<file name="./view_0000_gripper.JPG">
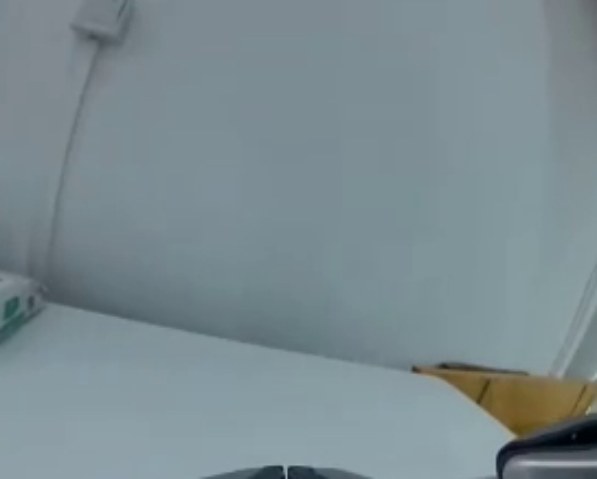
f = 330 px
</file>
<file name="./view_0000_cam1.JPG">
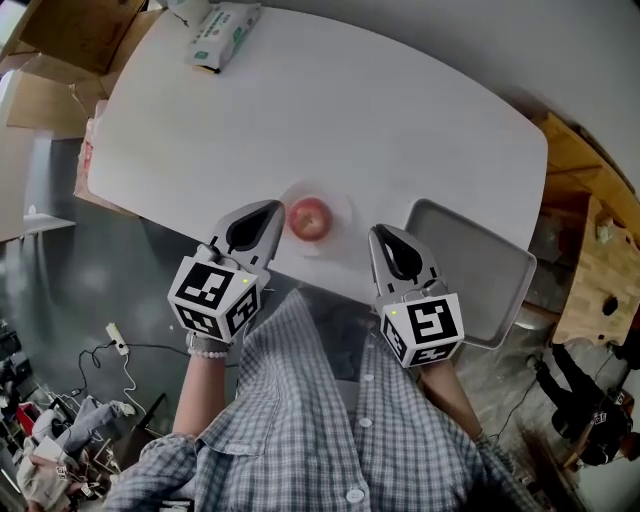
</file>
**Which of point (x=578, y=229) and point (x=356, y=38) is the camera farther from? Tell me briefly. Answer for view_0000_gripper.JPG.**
Looks like point (x=578, y=229).

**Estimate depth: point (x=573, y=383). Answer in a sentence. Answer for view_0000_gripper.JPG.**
Its depth is about 51.7 inches.

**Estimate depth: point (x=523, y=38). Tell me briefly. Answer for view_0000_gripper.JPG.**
Approximately 33.0 inches.

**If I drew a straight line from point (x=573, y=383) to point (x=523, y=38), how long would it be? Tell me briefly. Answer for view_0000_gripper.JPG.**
~61.3 inches

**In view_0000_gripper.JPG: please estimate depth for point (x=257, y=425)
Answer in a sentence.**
The camera is 13.8 inches from point (x=257, y=425).

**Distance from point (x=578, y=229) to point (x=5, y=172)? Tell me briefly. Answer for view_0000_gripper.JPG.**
Approximately 69.3 inches.

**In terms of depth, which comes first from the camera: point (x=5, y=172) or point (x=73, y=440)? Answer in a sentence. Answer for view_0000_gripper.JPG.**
Point (x=73, y=440) is the nearer one.

